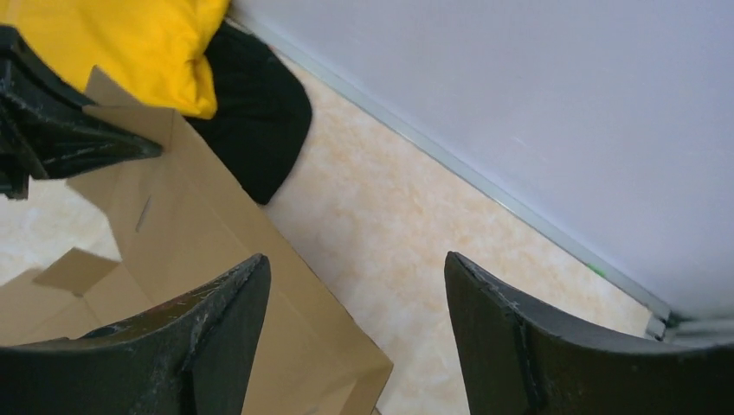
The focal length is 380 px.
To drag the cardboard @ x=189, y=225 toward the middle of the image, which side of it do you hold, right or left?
right
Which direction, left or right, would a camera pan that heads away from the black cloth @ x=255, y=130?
right
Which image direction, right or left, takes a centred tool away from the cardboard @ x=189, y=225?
right
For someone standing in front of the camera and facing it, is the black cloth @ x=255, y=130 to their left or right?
right
